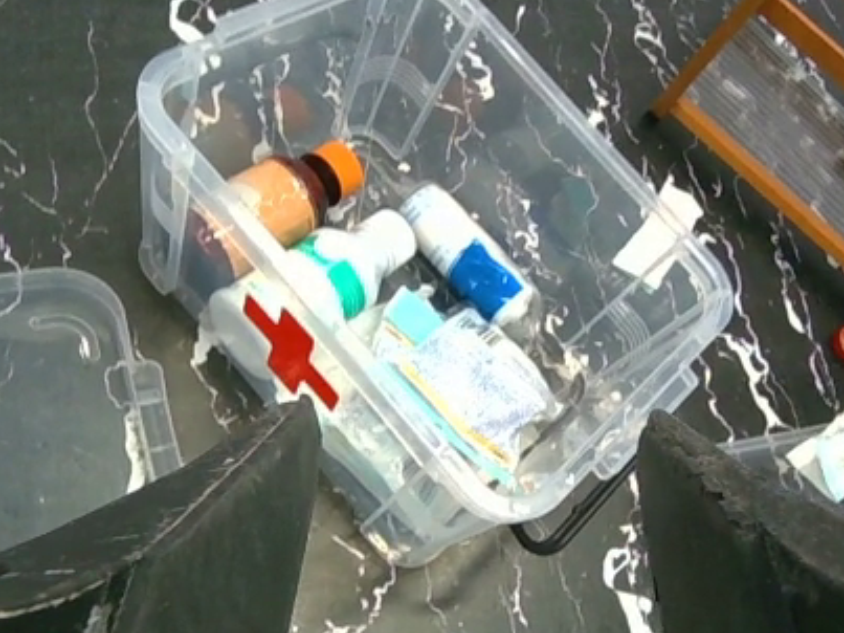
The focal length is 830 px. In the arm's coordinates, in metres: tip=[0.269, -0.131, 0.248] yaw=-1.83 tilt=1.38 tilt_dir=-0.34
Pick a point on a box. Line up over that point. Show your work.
Box: pixel (388, 59)
Where the gripper would land: (257, 612)
Offset right in the picture ≈ 0.018 m
Offset up in the picture ≈ 0.253 m
Picture right, in the arm's axes = (cos(yaw), sin(yaw)) = (cos(-1.83), sin(-1.83)) = (-0.256, -0.967)
Picture up, in the arm's axes = (-sin(yaw), cos(yaw)) = (0.967, -0.256)
Move = offset right · picture right + offset up · picture up = 0.018 · (-0.256, -0.967) + 0.253 · (0.967, -0.256) = (0.240, -0.082) m
Goal = tip + move = (0.269, -0.131) + (0.240, -0.082) = (0.509, -0.213) m
Length of the move = √(0.240² + (-0.082)²) = 0.254 m
Lined up before moving (within 0.02 m)? 0.254 ≥ 0.02, so no
